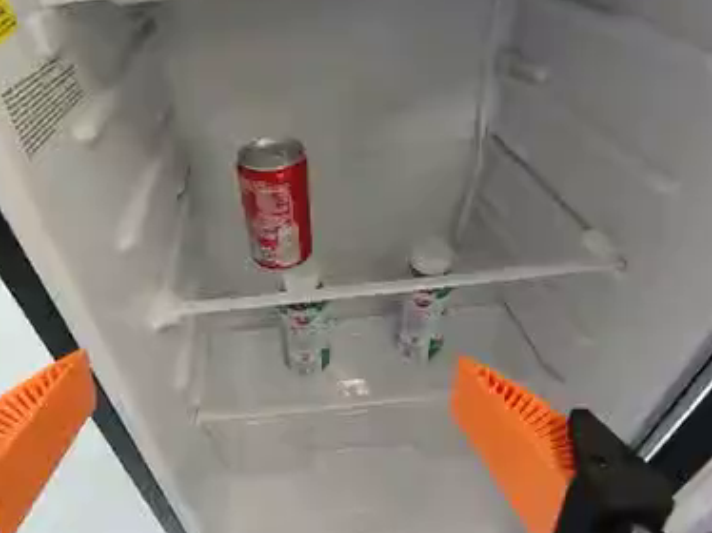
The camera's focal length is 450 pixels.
[request] Calculate the distance from the shelf at <395, 290> to the point at <343, 311>.
[reply] Somewhere around 21.2 cm.
[request] Distance of the point at <233, 374> from the lens?
[reply] That's 52.4 cm.
[request] Can you see whether the point at <652, 143> or the point at <214, 423> is farther from the camera?
[reply] Probably the point at <214, 423>.
[request] Guess how far the shelf at <395, 290> is from the lens.
[reply] 39.3 cm.
[request] What's the depth of the point at <158, 80> in this frame?
[reply] I'd say 43.8 cm.
[request] Where along the depth axis is the point at <690, 120>, counting from the camera?
[reply] Estimated at 34.1 cm.
